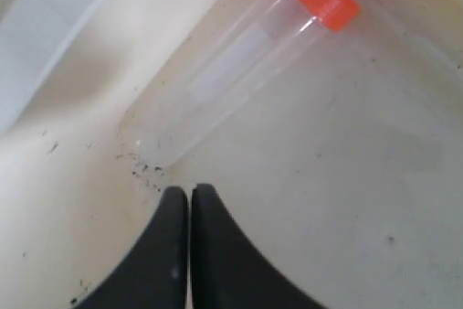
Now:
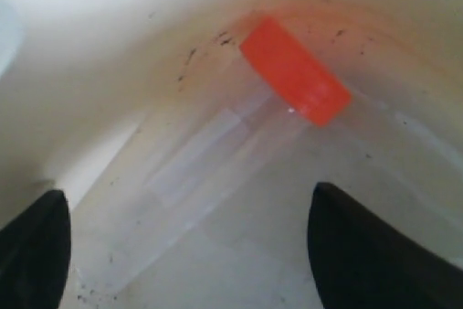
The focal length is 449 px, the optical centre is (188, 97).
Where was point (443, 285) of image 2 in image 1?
on the gripper
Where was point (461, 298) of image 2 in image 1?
on the gripper
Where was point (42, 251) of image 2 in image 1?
on the gripper
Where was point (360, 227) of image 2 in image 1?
on the gripper
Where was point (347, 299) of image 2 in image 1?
on the gripper
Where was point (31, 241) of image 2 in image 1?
on the gripper
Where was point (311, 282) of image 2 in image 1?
on the gripper
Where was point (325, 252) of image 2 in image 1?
on the gripper
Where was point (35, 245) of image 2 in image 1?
on the gripper
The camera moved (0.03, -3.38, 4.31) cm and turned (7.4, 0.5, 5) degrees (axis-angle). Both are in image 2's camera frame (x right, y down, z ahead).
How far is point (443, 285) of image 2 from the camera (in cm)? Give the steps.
Same point in image 1: it moves with the camera, so can't triangulate
Depth ≈ 7.4 cm
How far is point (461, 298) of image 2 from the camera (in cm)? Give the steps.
Same point in image 1: it moves with the camera, so can't triangulate
Depth ≈ 7.0 cm
